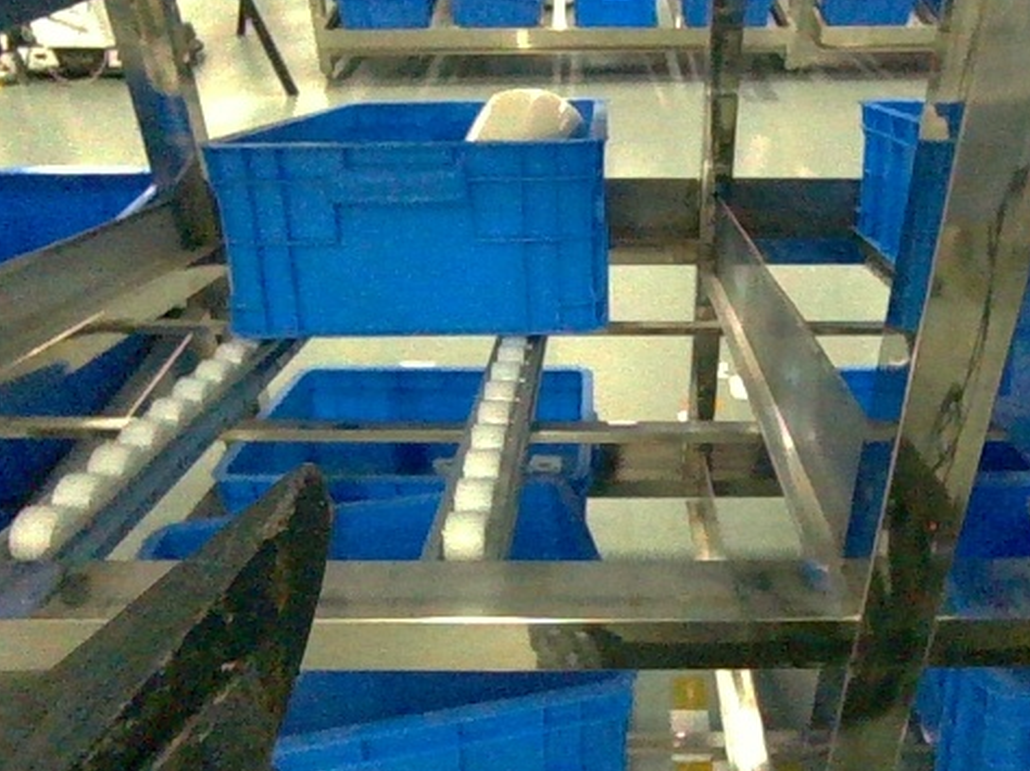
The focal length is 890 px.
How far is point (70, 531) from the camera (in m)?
0.49
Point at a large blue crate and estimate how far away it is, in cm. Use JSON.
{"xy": [370, 222], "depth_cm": 69.3}
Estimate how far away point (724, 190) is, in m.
1.08
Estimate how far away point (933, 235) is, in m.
0.33
